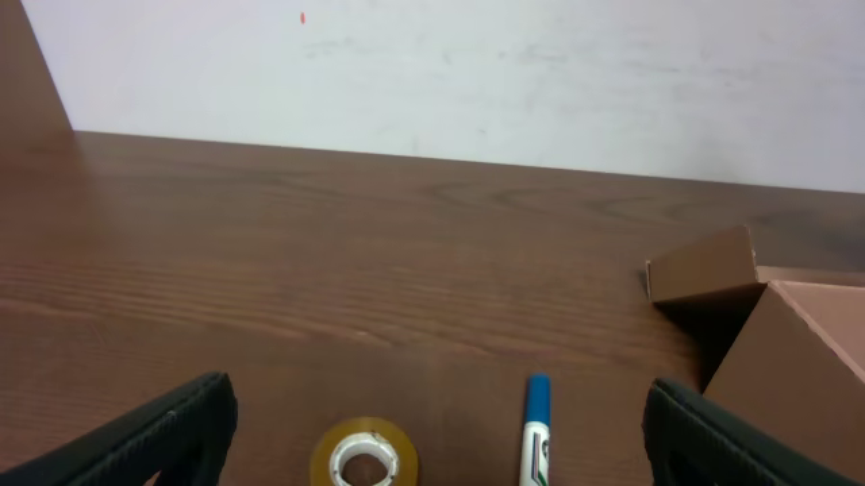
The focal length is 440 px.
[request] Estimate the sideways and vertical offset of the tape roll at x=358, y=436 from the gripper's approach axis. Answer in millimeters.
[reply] Left 42mm / down 127mm
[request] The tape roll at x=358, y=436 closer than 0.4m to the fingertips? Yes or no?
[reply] Yes
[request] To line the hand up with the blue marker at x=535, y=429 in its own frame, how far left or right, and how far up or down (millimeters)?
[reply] Right 57mm / down 134mm
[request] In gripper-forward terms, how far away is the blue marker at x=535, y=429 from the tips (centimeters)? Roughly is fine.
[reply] Roughly 11cm
